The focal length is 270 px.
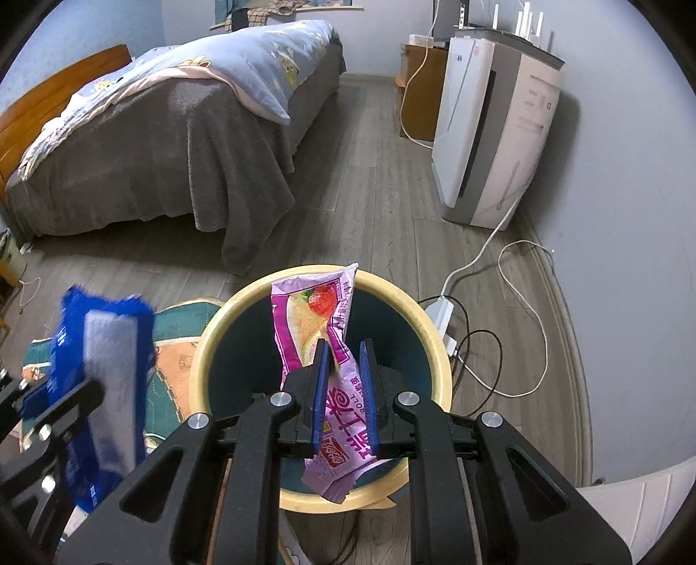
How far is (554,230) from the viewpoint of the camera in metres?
0.556

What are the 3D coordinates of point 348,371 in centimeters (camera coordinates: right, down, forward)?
(0.2, 4.0, 11.7)

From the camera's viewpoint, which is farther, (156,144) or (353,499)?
(156,144)

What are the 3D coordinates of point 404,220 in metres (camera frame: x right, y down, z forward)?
(0.179, -0.191, 0.771)

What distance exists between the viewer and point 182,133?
39.8 cm

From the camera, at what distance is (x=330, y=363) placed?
11.8 centimetres

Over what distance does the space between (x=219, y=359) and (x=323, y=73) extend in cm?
139.2

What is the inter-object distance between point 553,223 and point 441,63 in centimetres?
84.0

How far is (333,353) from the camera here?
0.395 ft

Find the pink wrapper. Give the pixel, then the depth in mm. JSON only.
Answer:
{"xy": [320, 313], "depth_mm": 137}

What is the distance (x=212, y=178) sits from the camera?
462mm

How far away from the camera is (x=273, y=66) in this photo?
0.466m

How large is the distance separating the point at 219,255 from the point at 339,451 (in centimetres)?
68.8

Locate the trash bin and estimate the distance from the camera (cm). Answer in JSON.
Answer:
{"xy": [250, 344], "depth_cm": 31.7}

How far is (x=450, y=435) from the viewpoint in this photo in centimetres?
6.1

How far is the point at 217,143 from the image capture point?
0.419 m

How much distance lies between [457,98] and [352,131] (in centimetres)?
72.5

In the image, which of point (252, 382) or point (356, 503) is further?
point (252, 382)

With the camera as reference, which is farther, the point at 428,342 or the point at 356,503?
the point at 428,342
